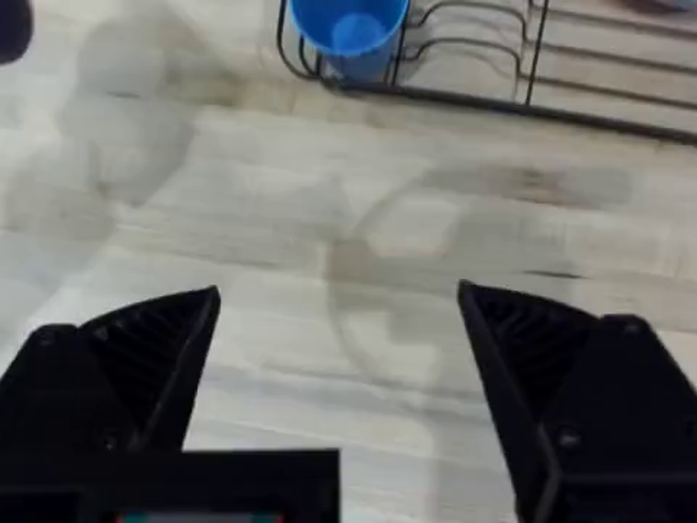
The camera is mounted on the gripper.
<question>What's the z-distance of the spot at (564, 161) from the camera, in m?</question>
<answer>0.452 m or so.</answer>
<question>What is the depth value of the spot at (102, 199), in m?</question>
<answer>0.476 m or so.</answer>
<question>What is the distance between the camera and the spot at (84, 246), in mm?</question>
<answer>Roughly 480 mm.</answer>
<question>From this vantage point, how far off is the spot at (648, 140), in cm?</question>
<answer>I'd say 44.7 cm.</answer>
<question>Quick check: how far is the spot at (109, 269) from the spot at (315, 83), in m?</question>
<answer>They're about 0.251 m apart.</answer>
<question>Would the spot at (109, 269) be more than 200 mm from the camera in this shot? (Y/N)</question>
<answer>Y.</answer>
